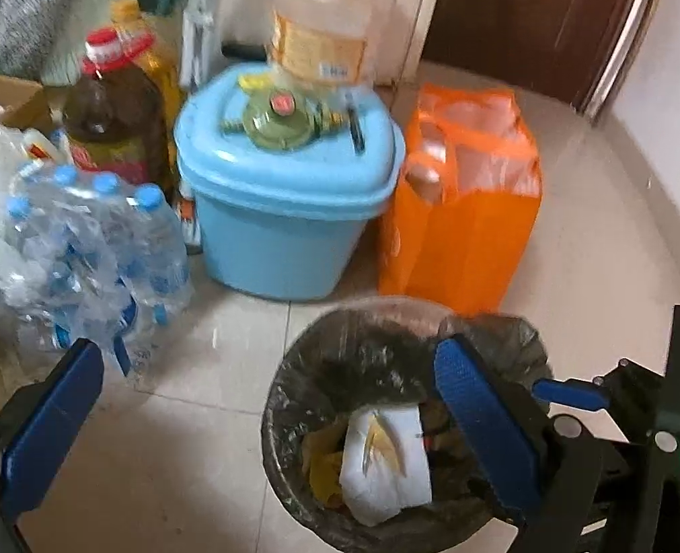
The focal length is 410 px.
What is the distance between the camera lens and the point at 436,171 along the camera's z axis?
43.0 centimetres

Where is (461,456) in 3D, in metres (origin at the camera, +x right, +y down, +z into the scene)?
(0.140, 0.199, 0.415)

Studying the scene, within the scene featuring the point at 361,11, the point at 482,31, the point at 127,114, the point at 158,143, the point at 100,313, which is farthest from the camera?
the point at 482,31

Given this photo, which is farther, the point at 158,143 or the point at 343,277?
the point at 343,277

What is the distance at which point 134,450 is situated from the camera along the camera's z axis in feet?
1.486

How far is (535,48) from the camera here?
3.985 feet

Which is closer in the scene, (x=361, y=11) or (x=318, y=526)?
(x=318, y=526)

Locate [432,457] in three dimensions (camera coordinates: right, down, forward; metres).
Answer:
(0.118, 0.218, 0.459)

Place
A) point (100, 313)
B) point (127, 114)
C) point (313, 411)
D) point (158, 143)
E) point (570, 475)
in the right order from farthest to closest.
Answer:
point (158, 143), point (127, 114), point (100, 313), point (313, 411), point (570, 475)

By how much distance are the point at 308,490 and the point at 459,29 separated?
1409 millimetres

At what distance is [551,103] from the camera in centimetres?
135.6

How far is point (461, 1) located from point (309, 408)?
1.342m

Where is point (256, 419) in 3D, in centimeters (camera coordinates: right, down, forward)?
(-10.4, 19.2, 52.0)

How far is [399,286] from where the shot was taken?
0.553 meters

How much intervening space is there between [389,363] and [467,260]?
188 mm

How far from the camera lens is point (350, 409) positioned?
1.283 ft

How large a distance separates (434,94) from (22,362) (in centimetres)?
68.2

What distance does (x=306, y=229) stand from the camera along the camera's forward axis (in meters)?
0.468

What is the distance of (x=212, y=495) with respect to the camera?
450mm

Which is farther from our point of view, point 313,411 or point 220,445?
point 220,445

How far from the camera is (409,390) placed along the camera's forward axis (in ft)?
1.280

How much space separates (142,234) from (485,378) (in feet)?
1.409

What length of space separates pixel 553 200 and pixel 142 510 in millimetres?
1068
